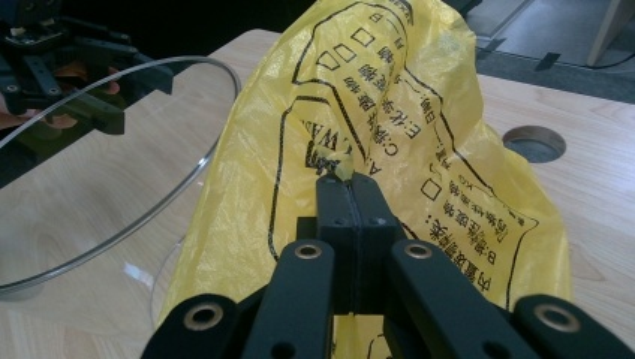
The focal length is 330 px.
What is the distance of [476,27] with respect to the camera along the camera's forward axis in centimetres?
158.0

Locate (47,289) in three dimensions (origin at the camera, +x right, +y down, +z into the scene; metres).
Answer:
(-0.272, 0.111, 0.327)

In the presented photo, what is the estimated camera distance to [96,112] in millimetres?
234

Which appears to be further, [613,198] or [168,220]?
[168,220]

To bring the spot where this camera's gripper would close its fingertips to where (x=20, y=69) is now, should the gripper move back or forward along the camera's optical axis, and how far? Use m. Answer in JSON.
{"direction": "forward", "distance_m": 0.124}

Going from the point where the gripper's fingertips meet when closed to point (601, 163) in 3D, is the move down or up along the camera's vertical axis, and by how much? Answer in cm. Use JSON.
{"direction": "up", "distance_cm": 2.2}

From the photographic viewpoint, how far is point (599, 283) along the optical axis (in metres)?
0.208

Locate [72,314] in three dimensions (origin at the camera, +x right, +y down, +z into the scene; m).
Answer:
(-0.225, 0.125, 0.298)

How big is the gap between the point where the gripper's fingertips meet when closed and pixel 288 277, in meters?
0.052

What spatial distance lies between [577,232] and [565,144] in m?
0.092

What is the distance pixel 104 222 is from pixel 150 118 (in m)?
0.198

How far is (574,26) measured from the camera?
4.643 ft

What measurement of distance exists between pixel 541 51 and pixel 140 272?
5.420 feet

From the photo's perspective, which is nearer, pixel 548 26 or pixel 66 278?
pixel 66 278

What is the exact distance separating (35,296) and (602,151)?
1.785ft

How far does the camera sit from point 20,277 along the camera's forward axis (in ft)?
1.142

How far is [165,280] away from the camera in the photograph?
298 millimetres

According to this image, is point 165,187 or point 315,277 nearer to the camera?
point 315,277

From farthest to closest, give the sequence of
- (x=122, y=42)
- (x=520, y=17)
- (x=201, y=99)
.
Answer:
(x=520, y=17) > (x=201, y=99) > (x=122, y=42)

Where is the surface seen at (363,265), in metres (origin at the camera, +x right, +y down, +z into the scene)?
(0.012, 0.021, 0.080)

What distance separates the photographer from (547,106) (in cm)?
31.7

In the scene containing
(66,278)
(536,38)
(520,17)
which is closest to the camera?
(66,278)

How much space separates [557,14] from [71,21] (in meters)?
1.915

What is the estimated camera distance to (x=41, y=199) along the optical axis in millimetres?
434

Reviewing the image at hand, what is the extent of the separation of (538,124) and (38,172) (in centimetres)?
65.3

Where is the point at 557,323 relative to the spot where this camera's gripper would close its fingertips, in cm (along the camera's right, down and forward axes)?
(3.1, 1.5, -5.9)

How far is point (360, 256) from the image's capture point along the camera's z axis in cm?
7.9
